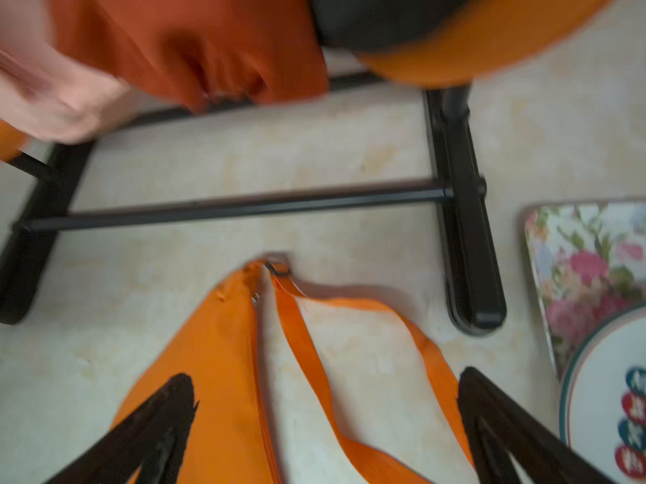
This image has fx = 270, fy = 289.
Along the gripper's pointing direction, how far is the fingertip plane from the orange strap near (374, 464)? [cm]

5.2 centimeters

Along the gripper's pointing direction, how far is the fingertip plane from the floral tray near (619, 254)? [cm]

13.3 centimeters

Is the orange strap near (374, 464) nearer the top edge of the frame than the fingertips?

no

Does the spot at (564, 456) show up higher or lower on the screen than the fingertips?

lower

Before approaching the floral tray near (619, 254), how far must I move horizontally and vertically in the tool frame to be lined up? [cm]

right 23.7 centimeters; down 2.7 centimeters

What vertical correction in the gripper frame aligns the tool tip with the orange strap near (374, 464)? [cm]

down 15.6 centimeters

